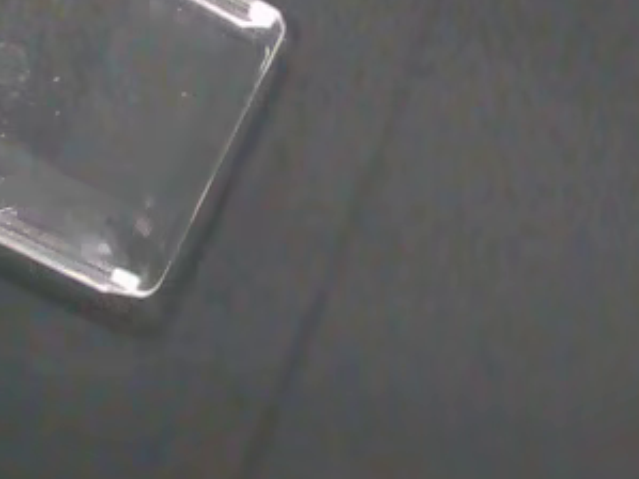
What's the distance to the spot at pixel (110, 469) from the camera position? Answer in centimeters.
I'd say 33.8 cm.
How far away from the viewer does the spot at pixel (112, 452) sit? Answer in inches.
That's 13.4 in.
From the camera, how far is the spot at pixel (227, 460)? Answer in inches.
About 13.7 in.
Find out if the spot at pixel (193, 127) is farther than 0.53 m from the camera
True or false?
false
